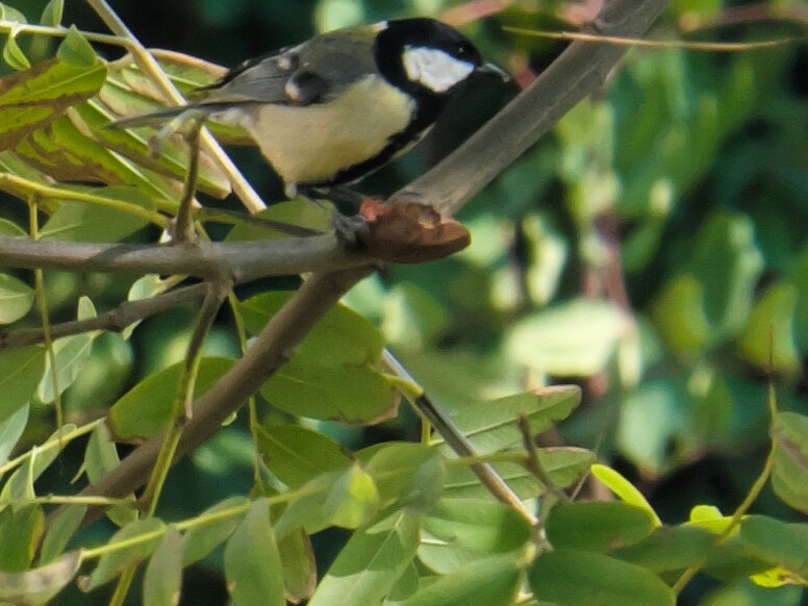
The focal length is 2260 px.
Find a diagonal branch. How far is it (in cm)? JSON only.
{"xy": [489, 142], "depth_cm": 77.1}
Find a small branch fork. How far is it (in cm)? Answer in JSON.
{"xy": [55, 333], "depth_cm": 75.2}
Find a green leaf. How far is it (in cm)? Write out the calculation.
Location: (523, 479)
Opposite edges: (444, 489), (592, 461)
Size in pixels = sqrt((592 - 444)**2 + (489 - 461)**2) = 151 px
Real size ~ 5.0 cm
Distance = focal length * real size / size in pixels = 2260 * 5.0 / 151 = 74.8 cm
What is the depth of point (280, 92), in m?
1.12
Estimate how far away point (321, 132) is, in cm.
113.6
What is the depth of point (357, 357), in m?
0.76
